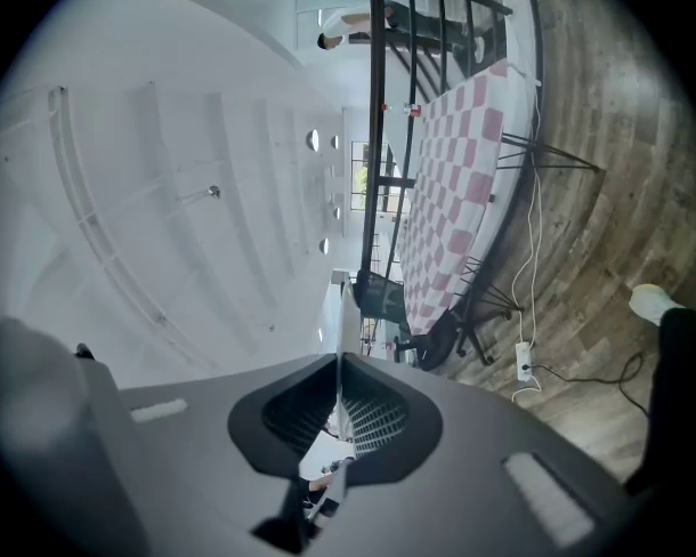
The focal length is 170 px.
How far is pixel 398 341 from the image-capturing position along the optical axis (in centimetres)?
149.7

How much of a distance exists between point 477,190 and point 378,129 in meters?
0.80

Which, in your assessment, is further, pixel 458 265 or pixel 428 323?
pixel 428 323

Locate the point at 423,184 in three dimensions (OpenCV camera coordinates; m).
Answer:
(0.410, -0.504, 0.817)

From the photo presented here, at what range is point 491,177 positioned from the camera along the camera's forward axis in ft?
1.21

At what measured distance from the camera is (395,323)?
161.7 centimetres

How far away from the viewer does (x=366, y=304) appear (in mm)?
1599

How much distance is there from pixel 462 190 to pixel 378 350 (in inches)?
54.76

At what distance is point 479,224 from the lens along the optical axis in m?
0.48

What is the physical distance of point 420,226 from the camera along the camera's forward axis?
88.2 cm

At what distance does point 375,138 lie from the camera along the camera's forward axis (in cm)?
88.3

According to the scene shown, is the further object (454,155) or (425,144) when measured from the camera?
(425,144)

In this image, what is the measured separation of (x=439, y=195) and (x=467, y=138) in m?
0.26

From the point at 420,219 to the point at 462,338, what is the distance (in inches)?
47.03

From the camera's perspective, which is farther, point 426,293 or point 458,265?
point 426,293

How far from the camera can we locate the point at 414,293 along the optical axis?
92.8 centimetres

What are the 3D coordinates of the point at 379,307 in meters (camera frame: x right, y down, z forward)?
(0.294, 0.273, 1.594)

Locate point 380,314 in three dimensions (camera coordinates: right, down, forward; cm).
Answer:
(31.3, 34.7, 163.1)

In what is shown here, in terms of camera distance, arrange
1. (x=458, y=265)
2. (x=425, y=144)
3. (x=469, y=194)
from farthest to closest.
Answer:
(x=425, y=144)
(x=458, y=265)
(x=469, y=194)

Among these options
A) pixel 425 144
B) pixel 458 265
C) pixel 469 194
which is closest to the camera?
pixel 469 194

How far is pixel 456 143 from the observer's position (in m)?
0.45

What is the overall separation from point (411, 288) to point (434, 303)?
0.866ft

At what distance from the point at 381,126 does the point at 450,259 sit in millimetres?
908
